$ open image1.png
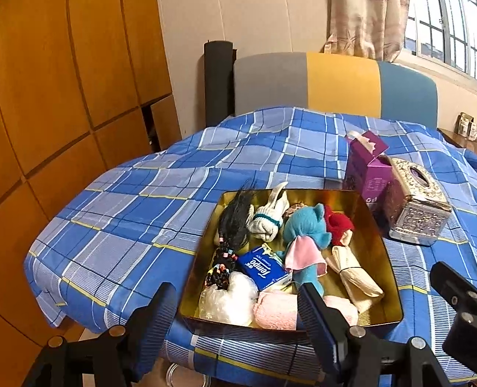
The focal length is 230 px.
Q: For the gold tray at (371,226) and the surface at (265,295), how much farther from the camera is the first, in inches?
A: 2.9 inches
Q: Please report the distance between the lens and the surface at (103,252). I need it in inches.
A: 16.4 inches
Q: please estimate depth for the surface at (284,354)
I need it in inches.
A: 8.8 inches
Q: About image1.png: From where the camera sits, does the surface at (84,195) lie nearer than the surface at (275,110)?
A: Yes
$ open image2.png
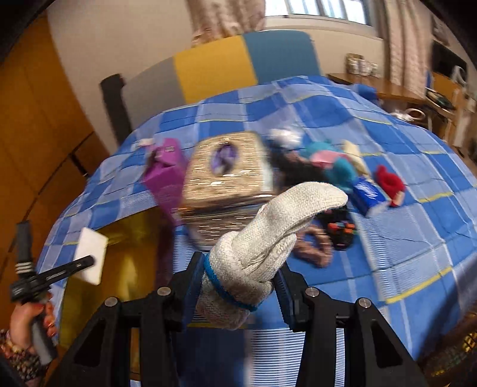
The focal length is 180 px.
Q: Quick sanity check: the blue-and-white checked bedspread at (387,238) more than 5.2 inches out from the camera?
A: Yes
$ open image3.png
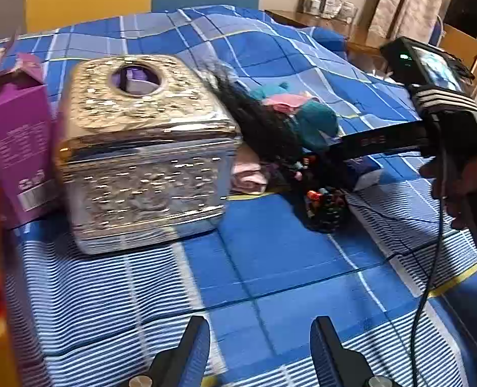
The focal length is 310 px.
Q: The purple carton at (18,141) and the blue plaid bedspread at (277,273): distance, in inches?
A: 9.0 inches
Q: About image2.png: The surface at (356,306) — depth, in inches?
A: 2.3 inches
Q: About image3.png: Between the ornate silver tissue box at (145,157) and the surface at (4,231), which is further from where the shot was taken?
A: The surface at (4,231)
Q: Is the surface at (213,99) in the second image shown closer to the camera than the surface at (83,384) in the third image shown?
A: No
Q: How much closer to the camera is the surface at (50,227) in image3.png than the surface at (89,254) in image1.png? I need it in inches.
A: 6.8 inches
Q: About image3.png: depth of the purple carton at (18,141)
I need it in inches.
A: 7.7 inches
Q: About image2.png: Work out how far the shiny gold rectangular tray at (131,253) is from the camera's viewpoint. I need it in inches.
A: 12.6 inches
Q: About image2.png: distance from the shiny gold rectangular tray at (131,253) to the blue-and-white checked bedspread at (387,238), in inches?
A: 18.3 inches
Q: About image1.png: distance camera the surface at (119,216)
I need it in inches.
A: 20.6 inches
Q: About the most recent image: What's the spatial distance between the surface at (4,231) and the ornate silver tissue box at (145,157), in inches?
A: 6.8 inches
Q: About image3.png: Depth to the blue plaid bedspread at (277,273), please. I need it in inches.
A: 9.1 inches
